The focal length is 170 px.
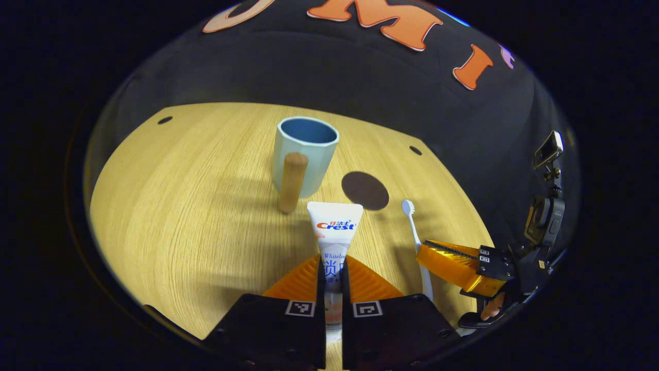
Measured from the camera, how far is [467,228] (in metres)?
0.332

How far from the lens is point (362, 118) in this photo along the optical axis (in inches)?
21.41

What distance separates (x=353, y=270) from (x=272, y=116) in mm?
450

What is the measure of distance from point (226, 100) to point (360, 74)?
17.86 inches

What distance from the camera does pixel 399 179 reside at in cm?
37.4

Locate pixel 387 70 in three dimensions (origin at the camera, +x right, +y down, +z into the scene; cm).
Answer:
(18.1, -41.4, 35.8)

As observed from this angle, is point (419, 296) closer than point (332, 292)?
Yes

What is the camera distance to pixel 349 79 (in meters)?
0.399

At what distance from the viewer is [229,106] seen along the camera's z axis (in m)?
0.400

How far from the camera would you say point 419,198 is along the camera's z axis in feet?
1.147

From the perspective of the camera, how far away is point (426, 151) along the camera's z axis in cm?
58.1

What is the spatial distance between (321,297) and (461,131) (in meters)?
0.860

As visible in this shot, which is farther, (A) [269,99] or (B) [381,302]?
(A) [269,99]

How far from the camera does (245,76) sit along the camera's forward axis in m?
0.345

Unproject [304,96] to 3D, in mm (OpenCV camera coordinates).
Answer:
(-78, -336, 451)

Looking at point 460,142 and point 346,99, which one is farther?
point 460,142

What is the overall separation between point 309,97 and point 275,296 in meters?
0.558

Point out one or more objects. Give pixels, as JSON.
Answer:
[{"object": "white toothbrush", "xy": [412, 221]}, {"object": "cup", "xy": [307, 150]}, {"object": "coaster", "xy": [365, 190]}]
